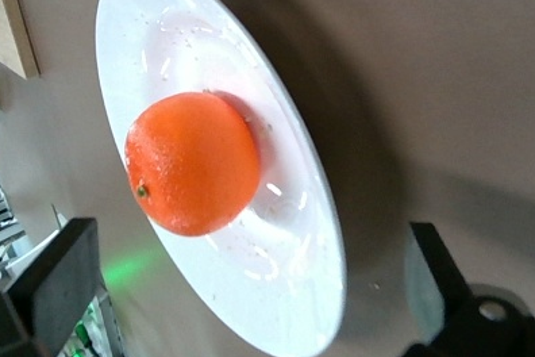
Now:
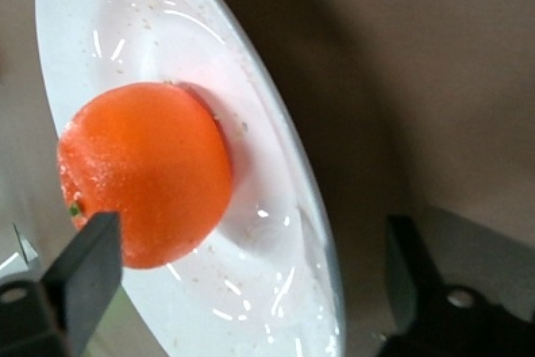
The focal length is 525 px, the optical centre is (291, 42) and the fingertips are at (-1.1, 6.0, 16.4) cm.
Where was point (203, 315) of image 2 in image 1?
[236, 275]
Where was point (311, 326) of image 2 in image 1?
[321, 281]
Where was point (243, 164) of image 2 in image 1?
[268, 156]
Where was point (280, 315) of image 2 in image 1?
[298, 273]
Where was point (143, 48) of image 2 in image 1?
[186, 62]
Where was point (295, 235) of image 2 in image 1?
[309, 211]
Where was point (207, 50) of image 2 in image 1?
[237, 66]
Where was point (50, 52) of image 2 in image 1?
[108, 65]
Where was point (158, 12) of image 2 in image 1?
[198, 35]
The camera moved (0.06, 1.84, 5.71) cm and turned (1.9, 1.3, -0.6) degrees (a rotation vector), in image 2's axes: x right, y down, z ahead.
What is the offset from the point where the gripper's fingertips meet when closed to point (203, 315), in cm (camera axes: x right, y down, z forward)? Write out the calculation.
Match in image 1: (236, 275)
Lens distortion: small
Without the rotation = (236, 275) rotated by (-1.9, -1.3, 0.6) degrees = (220, 296)
Parallax in y = 296 - 315 = -19 px
Pixels from centre = 296 - 42 = 254 px
Depth = (focal length * move down - pixels from centre * move ahead) / parallax = (525 * 1.84 - 254 * 5.71) / (-19) = (966 - 1450.34) / (-19) = -484.34 / (-19) = 25.5 cm
Right of the camera = (x - centre x) * depth / focal length = (203 - 291) * 25.5 / 525 = -4.3 cm
Down from the camera = (y - centre y) * depth / focal length = (315 - 42) * 25.5 / 525 = 13.3 cm
Offset = (right, down, depth) - fingertips = (-4.3, 13.3, 25.5) - (-1.1, 6.0, 16.4) = (-3.2, 7.3, 9.1) cm
Between the fingers? no
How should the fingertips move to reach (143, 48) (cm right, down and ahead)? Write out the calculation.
Match in image 1: (186, 62)
Lens distortion: small
Without the rotation = (186, 62) rotated by (-1.9, -1.3, 0.6) degrees = (173, 78)
Parallax in x = 173 - 143 = 30 px
Pixels from centre = 173 - 291 = -118 px
Depth = (focal length * move right - pixels from centre * move ahead) / parallax = (525 * 0.06 - (-118) * 5.71) / 30 = (31.5 - (-673.78)) / 30 = 705.28 / 30 = 23.5 cm
Right of the camera = (x - centre x) * depth / focal length = (143 - 291) * 23.5 / 525 = -6.6 cm
Down from the camera = (y - centre y) * depth / focal length = (48 - 42) * 23.5 / 525 = 0.3 cm
Offset = (right, down, depth) - fingertips = (-6.6, 0.3, 23.5) - (-1.1, 6.0, 16.4) = (-5.5, -5.7, 7.1) cm
Between the fingers? no
